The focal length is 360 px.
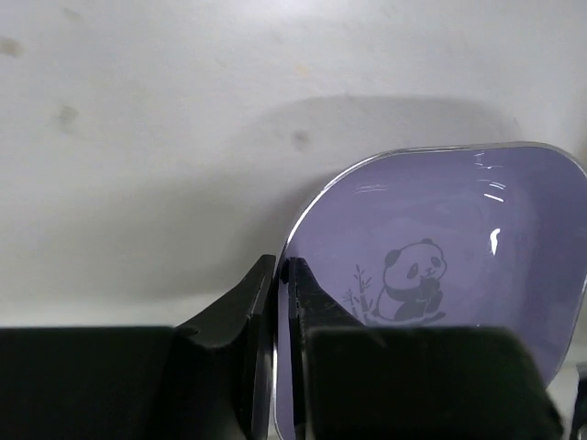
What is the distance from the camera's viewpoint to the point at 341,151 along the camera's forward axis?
0.152 meters

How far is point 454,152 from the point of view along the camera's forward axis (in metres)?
0.152

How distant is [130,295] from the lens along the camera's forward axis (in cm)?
15.9

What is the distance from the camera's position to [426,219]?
0.159m

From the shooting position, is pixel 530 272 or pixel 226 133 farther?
pixel 530 272

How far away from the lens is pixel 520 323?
7.38 inches

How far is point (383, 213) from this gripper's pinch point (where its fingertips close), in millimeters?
49

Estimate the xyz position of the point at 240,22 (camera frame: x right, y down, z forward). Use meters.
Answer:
(-0.020, -0.074, 0.130)

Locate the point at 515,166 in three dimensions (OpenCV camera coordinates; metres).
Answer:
(0.097, -0.026, 0.157)

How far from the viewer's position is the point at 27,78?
0.125 m

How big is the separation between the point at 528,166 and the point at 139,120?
0.164m

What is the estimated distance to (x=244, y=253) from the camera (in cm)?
16.1

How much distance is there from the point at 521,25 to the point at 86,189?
189 mm

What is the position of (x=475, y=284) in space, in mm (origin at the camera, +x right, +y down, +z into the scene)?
(90, 30, 179)

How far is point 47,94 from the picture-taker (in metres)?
0.128

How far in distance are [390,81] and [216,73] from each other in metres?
0.069

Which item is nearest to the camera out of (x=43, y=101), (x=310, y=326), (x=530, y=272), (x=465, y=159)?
(x=310, y=326)

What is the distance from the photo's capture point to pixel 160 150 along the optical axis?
141 millimetres

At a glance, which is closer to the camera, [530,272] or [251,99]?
[251,99]

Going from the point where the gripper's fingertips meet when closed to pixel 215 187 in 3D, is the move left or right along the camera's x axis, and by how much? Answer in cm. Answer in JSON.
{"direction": "left", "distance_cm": 2.7}

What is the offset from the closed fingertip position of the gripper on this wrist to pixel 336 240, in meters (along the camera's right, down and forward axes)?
(0.023, -0.010, 0.006)

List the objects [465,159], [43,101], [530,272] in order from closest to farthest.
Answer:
1. [43,101]
2. [465,159]
3. [530,272]

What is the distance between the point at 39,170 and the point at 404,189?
14.5 centimetres

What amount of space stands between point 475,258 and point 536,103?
7.5 cm

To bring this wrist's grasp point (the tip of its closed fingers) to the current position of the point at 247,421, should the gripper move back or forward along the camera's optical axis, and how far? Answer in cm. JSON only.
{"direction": "back", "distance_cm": 7.8}

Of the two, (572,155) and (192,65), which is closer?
(192,65)
